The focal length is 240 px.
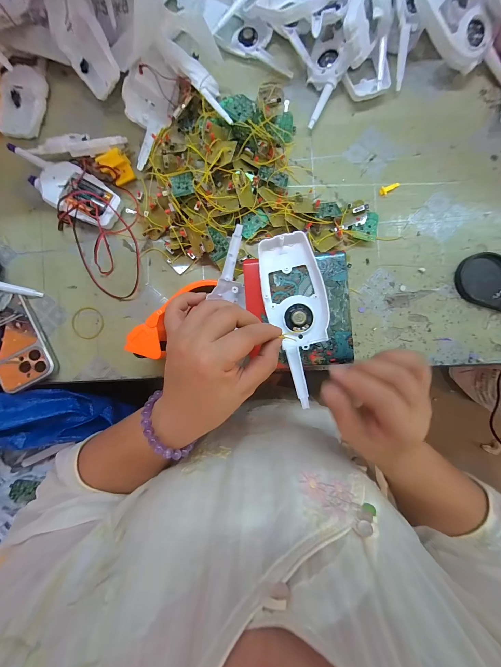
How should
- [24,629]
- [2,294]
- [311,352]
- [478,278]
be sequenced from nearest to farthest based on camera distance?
1. [24,629]
2. [311,352]
3. [478,278]
4. [2,294]

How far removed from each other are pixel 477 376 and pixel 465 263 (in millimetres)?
677

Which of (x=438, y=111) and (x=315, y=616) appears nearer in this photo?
(x=315, y=616)

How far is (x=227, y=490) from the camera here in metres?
0.214

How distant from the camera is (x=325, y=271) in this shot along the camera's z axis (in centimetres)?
25.2

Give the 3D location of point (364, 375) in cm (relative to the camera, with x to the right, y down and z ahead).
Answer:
(8.6, 3.2, 18.3)

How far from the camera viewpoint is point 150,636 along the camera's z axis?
136 mm

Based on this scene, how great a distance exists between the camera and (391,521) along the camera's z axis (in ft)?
0.692

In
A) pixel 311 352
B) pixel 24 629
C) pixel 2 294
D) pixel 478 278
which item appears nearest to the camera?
pixel 24 629

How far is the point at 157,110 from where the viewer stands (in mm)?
348

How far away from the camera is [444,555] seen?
0.694 ft

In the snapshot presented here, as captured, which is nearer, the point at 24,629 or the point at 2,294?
the point at 24,629

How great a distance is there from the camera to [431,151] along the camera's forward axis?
0.333m

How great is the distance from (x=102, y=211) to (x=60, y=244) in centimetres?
9.2

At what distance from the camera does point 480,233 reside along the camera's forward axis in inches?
12.98

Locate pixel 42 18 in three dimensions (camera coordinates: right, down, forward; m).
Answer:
(-0.270, -0.410, 0.318)

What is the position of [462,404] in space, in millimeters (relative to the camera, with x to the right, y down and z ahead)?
(775, 259, 891)

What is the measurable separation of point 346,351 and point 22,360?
0.436 m

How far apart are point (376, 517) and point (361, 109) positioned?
48.4cm

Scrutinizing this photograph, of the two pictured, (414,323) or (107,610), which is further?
(414,323)

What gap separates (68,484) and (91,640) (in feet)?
0.487

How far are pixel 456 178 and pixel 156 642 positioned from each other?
536 mm

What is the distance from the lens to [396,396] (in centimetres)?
17.8
